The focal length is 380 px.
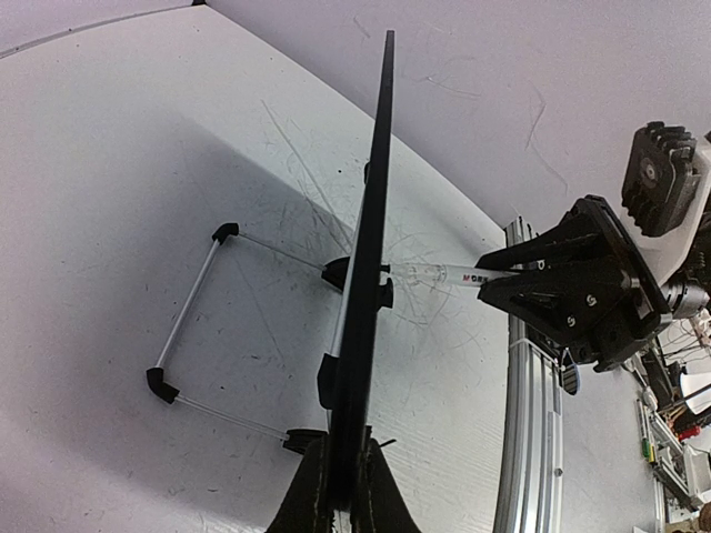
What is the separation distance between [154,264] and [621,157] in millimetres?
698

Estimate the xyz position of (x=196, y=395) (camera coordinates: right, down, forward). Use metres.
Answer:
(-0.099, 0.090, 0.226)

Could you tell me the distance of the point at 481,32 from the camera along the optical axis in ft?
1.626

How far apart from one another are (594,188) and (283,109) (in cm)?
54.5

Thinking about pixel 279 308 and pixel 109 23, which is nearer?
pixel 279 308

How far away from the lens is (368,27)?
549mm

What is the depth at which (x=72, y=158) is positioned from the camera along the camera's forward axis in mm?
260

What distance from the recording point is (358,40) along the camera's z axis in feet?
1.860

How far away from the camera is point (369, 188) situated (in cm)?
10.1

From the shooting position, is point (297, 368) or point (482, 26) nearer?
point (297, 368)

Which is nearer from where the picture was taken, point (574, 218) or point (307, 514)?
point (307, 514)

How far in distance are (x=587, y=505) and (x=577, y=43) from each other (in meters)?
0.679

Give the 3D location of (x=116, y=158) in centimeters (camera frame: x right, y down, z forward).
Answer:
(-20.5, -9.1, 28.7)

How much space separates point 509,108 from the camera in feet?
1.811

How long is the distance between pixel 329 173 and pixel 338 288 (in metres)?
0.164

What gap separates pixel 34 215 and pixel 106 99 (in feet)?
0.544

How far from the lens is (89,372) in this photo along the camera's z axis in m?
0.192

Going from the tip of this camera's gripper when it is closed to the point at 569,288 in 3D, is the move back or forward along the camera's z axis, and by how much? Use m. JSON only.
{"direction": "forward", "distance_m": 0.084}

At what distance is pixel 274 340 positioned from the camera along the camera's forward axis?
285mm

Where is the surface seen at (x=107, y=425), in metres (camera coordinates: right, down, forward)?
(-0.144, 0.100, 0.182)

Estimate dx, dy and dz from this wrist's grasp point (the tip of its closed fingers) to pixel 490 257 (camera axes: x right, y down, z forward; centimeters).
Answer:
(8.0, -5.3, 10.6)

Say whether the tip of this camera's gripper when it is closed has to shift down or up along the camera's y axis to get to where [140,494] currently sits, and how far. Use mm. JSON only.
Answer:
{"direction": "down", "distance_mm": 86}

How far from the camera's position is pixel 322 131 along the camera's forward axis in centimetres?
49.6

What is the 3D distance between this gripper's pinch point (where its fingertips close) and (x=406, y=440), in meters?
0.233

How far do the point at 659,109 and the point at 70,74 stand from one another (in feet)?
2.752

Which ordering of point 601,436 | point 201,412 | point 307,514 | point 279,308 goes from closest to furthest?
point 307,514 → point 201,412 → point 279,308 → point 601,436

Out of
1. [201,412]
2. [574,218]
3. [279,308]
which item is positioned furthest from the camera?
[279,308]
